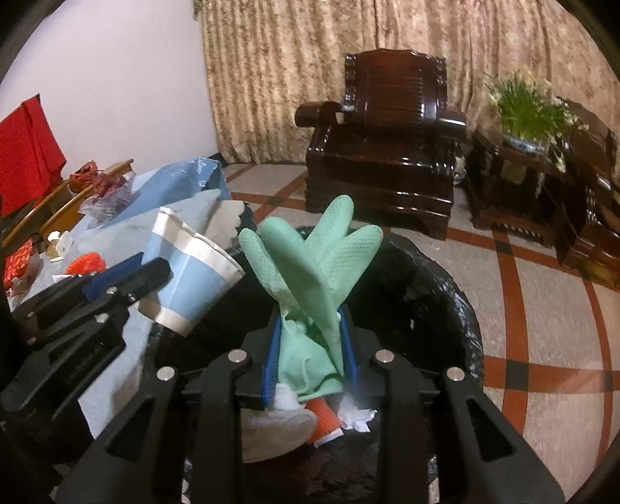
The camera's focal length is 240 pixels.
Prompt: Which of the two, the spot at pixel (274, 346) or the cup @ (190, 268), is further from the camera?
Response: the cup @ (190, 268)

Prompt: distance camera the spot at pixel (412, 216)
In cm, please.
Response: around 116.5 cm

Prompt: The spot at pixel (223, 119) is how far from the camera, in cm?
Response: around 210.0 cm

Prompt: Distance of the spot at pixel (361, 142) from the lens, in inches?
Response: around 49.9 in

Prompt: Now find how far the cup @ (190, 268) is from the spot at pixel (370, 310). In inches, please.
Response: around 9.6 in

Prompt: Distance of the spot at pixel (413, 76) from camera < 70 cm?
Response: no

